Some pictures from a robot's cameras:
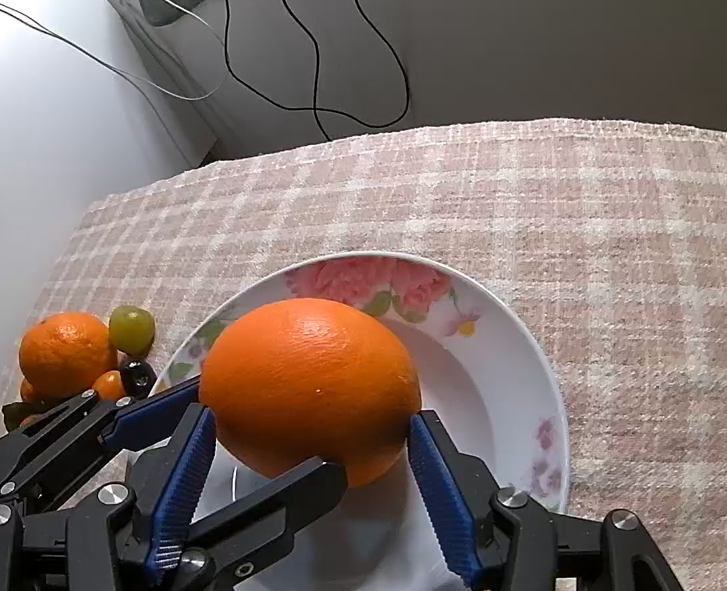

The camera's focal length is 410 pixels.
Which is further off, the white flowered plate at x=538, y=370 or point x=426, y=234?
Point x=426, y=234
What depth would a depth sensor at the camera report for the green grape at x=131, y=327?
234 mm
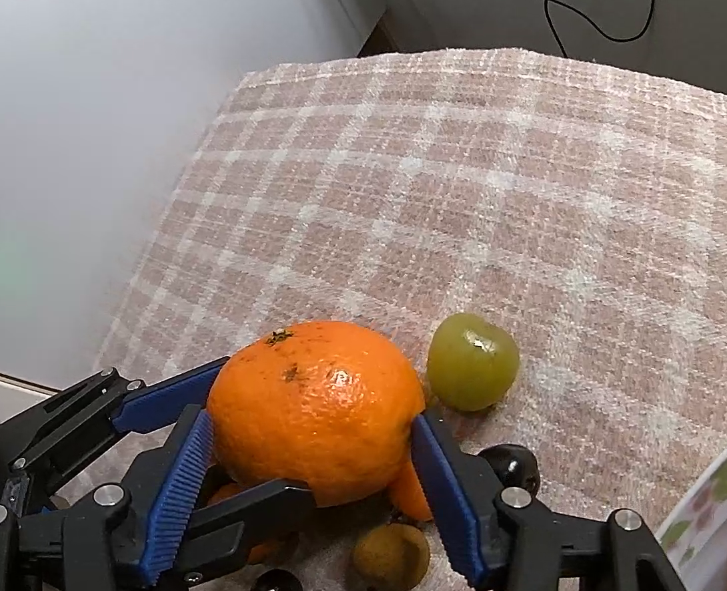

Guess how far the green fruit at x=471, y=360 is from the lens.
131 mm
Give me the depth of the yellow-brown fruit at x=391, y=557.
116 mm
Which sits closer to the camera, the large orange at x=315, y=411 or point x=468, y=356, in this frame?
The large orange at x=315, y=411
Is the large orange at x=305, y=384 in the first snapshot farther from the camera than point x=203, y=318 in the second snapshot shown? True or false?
False
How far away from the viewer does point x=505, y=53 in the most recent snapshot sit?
203 mm
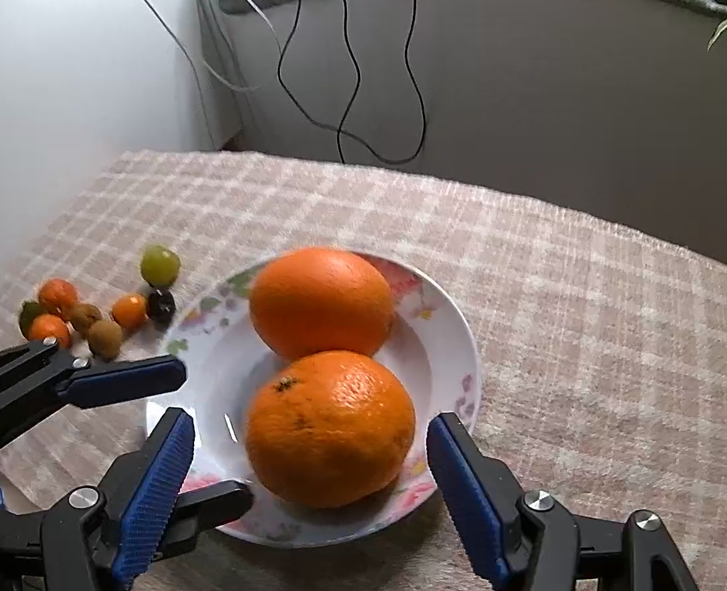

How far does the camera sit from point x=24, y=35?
306 mm
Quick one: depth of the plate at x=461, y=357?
204 mm
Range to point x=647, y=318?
236 mm
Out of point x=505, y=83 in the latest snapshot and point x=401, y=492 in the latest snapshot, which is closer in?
Point x=401, y=492 in the latest snapshot
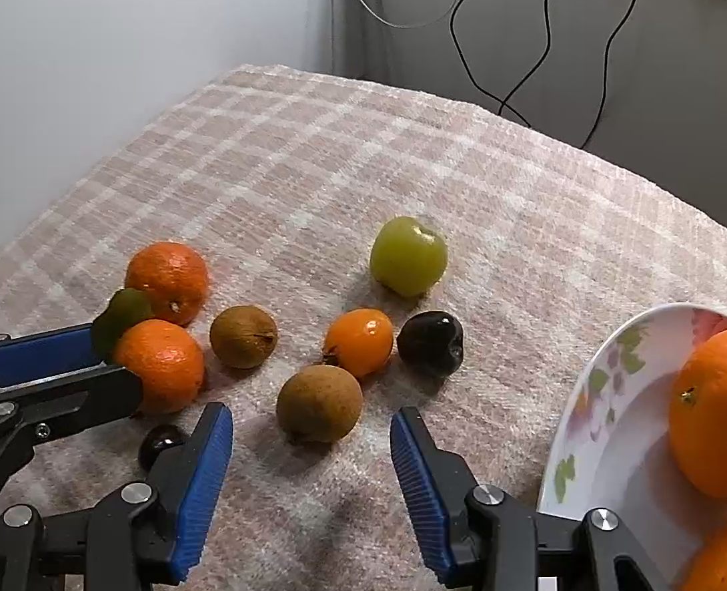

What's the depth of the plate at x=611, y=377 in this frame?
125 mm
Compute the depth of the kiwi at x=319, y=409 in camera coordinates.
129 mm
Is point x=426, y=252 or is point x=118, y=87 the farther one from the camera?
Point x=118, y=87
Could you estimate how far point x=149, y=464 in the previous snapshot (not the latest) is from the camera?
78 mm
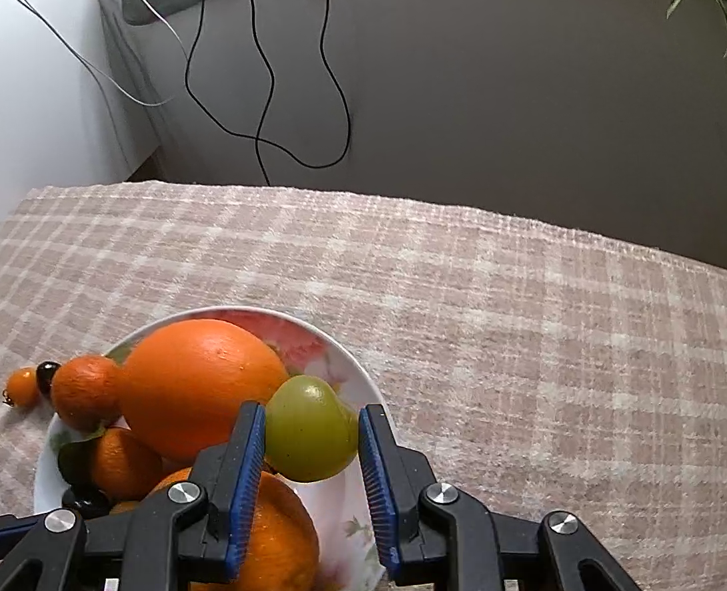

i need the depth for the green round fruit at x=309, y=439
112 mm
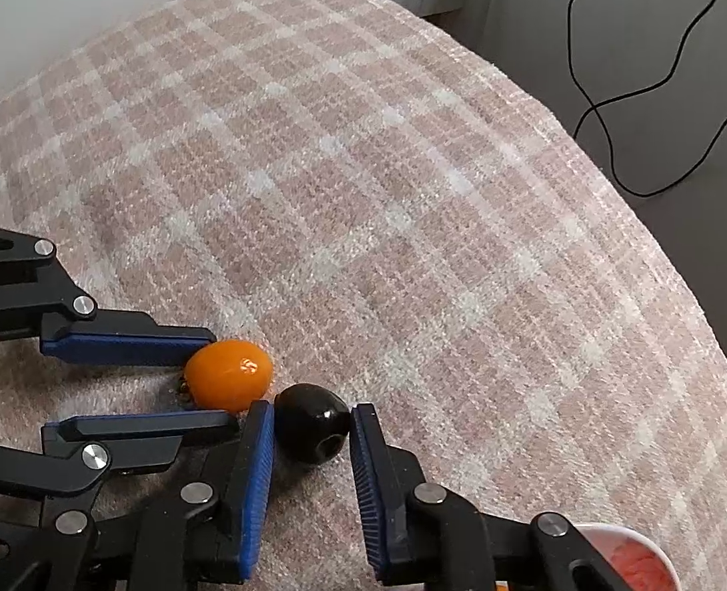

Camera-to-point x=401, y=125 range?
192 mm
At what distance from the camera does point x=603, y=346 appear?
162 mm
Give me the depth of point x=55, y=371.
125 mm
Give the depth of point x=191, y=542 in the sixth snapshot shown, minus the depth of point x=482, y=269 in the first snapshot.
-129 mm
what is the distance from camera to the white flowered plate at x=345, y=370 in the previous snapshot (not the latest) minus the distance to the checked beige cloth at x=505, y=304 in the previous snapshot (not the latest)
-53 mm
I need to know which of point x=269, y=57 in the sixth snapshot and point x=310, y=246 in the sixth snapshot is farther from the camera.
Point x=269, y=57 in the sixth snapshot
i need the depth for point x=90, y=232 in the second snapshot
282 mm
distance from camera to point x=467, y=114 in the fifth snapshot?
497 mm
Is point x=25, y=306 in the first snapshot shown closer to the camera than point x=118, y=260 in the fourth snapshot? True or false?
False
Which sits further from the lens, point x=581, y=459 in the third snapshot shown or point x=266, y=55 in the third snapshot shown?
Point x=266, y=55 in the third snapshot shown
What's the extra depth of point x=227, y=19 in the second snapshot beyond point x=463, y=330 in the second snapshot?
184 mm
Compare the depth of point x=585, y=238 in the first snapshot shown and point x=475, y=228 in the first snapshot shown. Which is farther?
Point x=475, y=228 in the first snapshot shown
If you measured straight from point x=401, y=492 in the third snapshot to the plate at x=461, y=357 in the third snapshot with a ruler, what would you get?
75 mm
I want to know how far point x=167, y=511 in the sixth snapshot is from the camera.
64 mm
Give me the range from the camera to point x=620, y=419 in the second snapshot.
122 mm
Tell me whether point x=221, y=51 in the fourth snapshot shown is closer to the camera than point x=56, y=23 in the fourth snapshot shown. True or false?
False
